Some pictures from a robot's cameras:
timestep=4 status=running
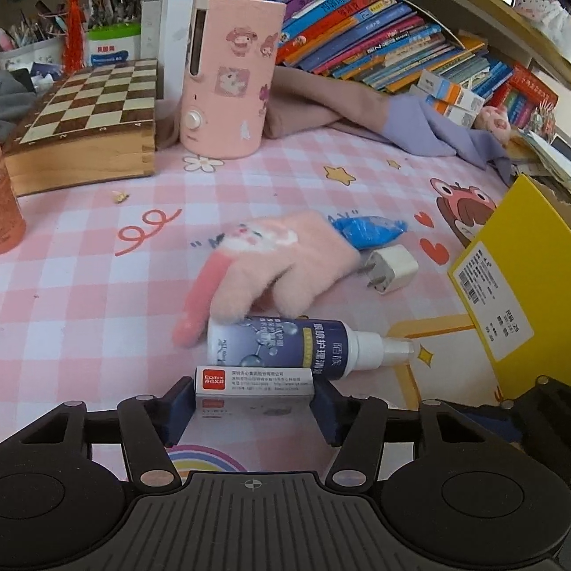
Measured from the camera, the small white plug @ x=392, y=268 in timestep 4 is 21.0 cm away.
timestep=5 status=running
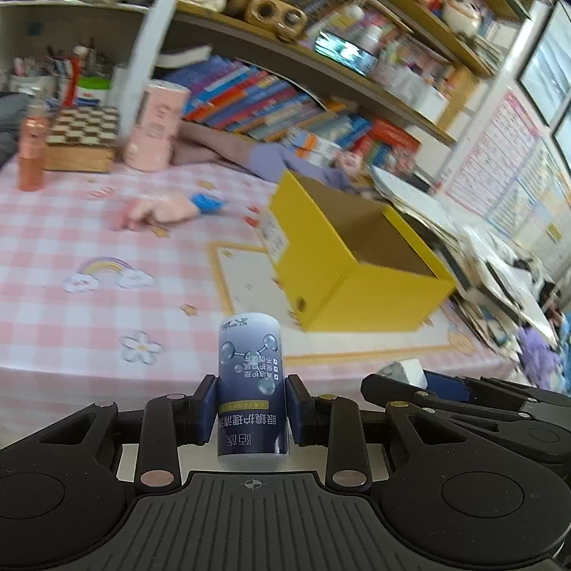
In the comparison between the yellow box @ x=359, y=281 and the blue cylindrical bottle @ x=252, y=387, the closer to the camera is the blue cylindrical bottle.
